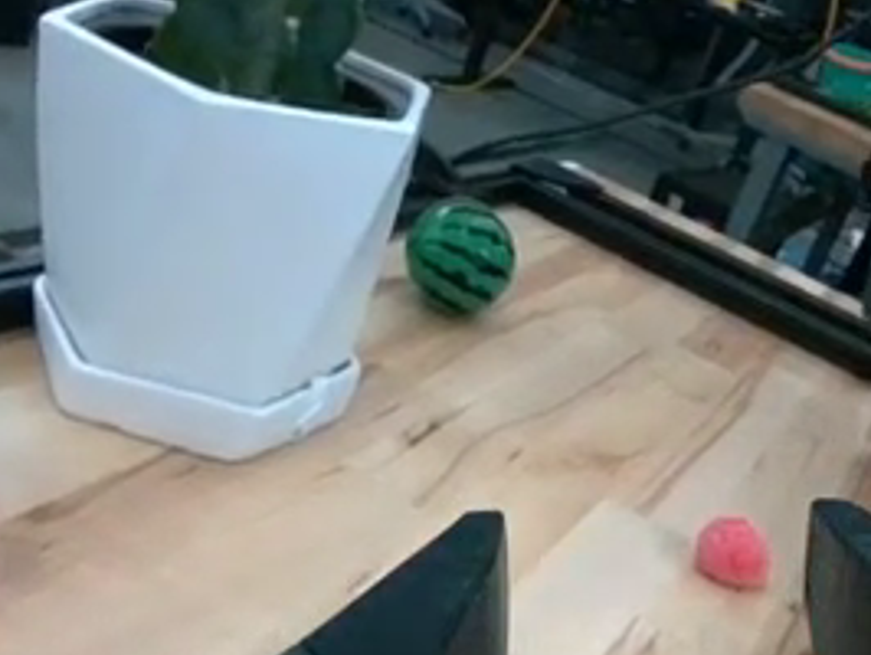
Input: in the frame, does the white pot at (221,198) sit left or right of the green striped ball?
a) left
b) right
Output: a)
Input: Quick one: the green striped ball narrower than 4 cm?
a) Yes
b) No
Output: b)
Input: Which is it for the white pot at (221,198) to reach the green striped ball: farther from the camera, or closer to it?
a) farther
b) closer
Output: a)
